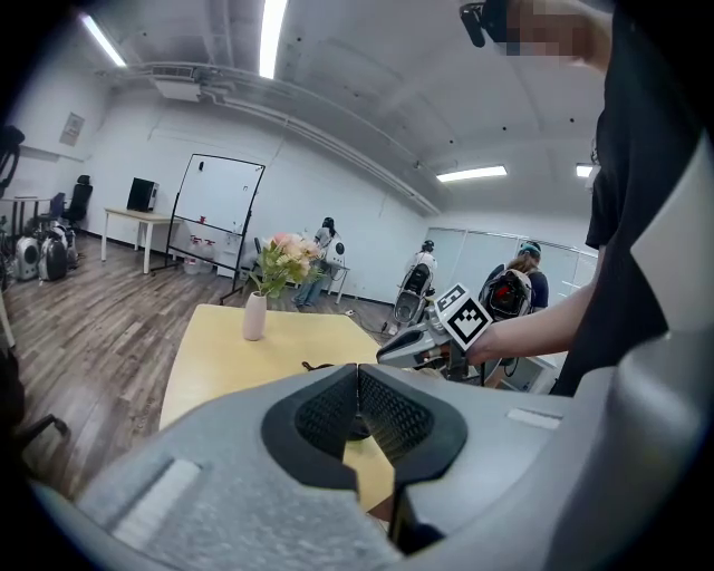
Would you say the spot at pixel (369, 305) is behind the spot at pixel (242, 251), depth-wise, from the camera's view?
Yes
Would you say the spot at pixel (380, 422) is behind the spot at pixel (387, 131), depth-wise, from the camera's view?
No
Distance, the spot at pixel (249, 268) to the spot at pixel (369, 305)? Answer in m. Answer in a sentence.
The estimated distance from the spot at pixel (369, 305) to the spot at pixel (249, 268) is 2.80 m.
Tell me if the spot at pixel (249, 268) is beyond 1.3 m from the camera.
Yes
what depth is the spot at pixel (310, 144) at
Answer in m. Answer in a sentence.
In this image, the depth of the spot at pixel (310, 144) is roughly 2.79 m.
Next, the distance between the spot at pixel (376, 321) and the spot at pixel (242, 251). Answer in m. Answer in a sentence.
The vector from the spot at pixel (376, 321) to the spot at pixel (242, 251) has a length of 2.90 m.
How far does the camera sit from the spot at pixel (376, 321)? Answer in m. Answer in a sentence.
The distance from the camera to the spot at pixel (376, 321) comes out to 3.15 m.
